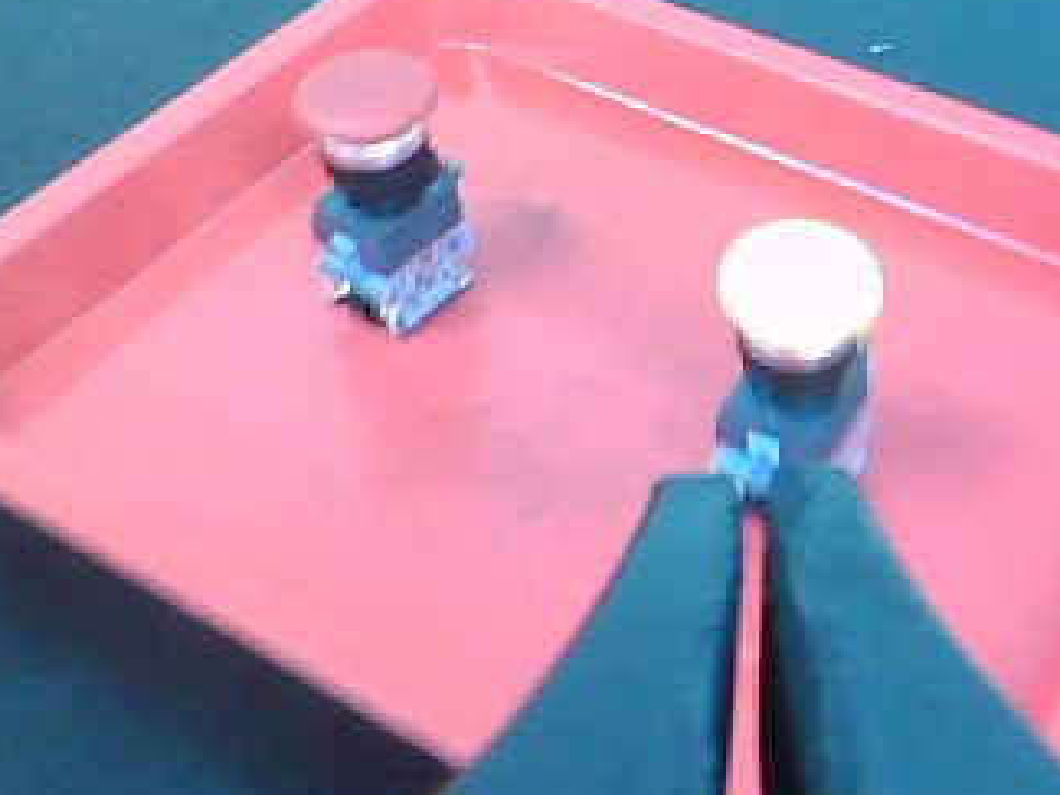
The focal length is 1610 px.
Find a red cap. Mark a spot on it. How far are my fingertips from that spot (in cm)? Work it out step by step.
Where the fingertips would meet: at (745, 592), depth ≈ 12.0 cm
Red cap: at (371, 93), depth ≈ 43.1 cm
Forward = object depth - fingertip depth = 43.1 - 12.0 = 31.1 cm
Right of the fingertips ≈ -9.9 cm
Down from the fingertips ≈ -5.6 cm
Distance = √(forward² + right² + down²) = √(31.1² + (-9.9)² + (-5.6)²) = 33.1 cm
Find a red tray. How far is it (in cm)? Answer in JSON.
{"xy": [400, 515], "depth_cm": 41.7}
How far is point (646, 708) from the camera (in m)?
0.083
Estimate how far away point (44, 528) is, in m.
0.417
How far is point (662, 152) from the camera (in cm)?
53.7
